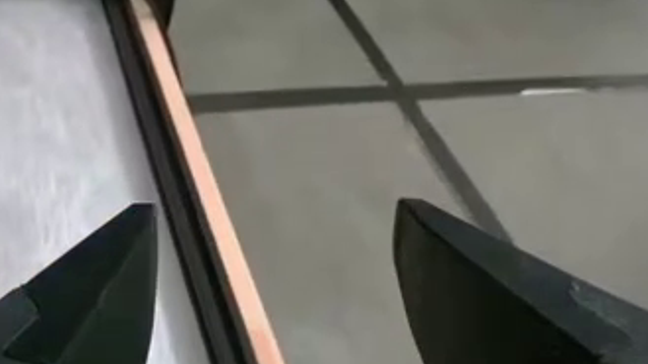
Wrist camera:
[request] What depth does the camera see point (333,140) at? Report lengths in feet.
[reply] 6
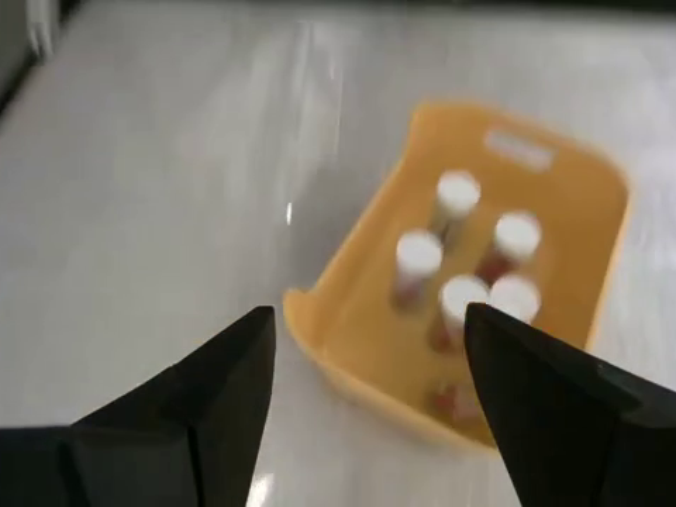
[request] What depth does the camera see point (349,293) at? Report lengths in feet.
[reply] 1
